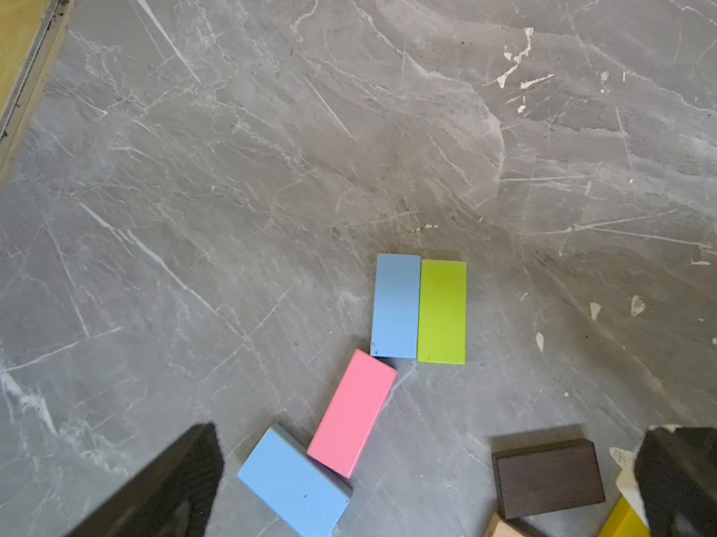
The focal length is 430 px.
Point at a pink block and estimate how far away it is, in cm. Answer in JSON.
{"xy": [355, 407], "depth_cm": 25.4}
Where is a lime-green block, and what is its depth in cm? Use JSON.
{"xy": [445, 276], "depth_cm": 27.9}
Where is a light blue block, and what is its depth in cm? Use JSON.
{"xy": [291, 482], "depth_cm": 24.2}
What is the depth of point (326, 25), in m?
0.351
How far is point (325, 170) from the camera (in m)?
0.314
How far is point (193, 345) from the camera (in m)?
0.275
